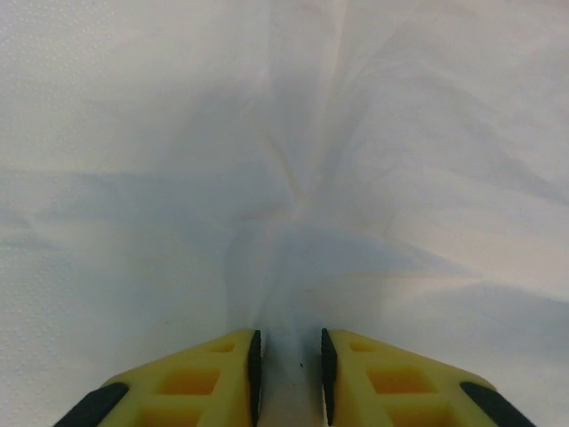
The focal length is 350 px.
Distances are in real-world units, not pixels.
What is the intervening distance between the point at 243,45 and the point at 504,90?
81 millimetres

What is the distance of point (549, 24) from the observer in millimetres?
111

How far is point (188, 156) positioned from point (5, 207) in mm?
52

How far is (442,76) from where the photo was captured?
10.6 centimetres

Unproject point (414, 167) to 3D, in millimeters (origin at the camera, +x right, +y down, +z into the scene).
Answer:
(37, -14, 99)

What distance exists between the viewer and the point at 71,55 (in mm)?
99

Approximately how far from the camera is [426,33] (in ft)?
0.359

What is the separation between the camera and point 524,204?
0.099m

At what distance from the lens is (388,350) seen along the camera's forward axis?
0.076m

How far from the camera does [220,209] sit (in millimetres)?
96

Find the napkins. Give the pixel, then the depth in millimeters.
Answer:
(284, 178), 97 millimeters

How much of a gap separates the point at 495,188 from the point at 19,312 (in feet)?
0.443

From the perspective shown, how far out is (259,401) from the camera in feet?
0.282

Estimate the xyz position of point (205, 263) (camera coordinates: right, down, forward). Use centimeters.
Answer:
(-2.2, 1.3, 9.4)

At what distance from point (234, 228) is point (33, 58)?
0.248ft
